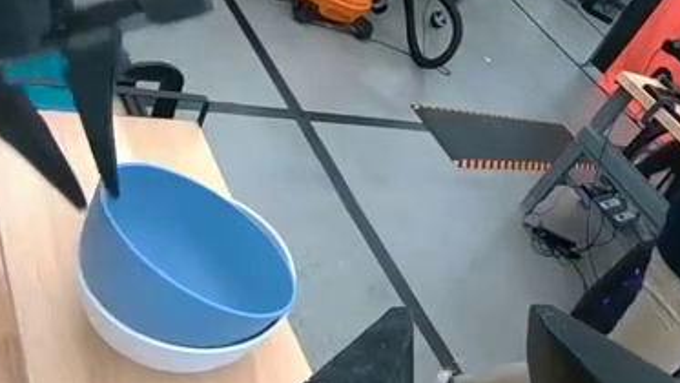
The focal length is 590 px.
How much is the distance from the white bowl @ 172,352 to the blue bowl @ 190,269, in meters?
About 0.08 m, straight-line.
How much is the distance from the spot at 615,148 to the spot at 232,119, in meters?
About 1.66 m, straight-line.
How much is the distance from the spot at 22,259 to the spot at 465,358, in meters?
About 1.75 m, straight-line.
